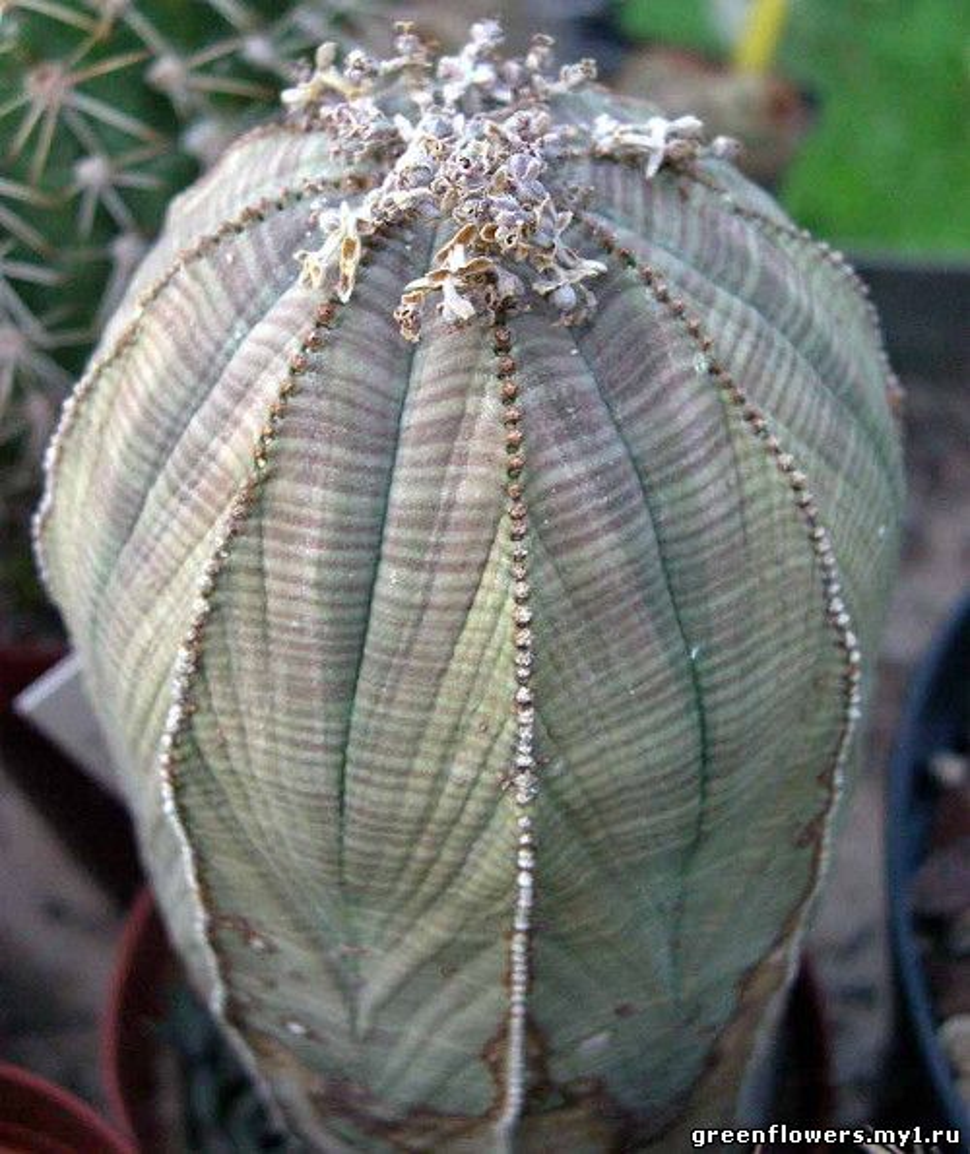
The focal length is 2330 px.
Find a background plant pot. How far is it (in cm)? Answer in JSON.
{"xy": [241, 1116], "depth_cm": 31.1}
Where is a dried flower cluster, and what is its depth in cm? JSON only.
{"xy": [470, 171], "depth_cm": 21.5}
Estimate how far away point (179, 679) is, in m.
0.225
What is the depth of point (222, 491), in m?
0.221
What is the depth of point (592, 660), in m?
0.218
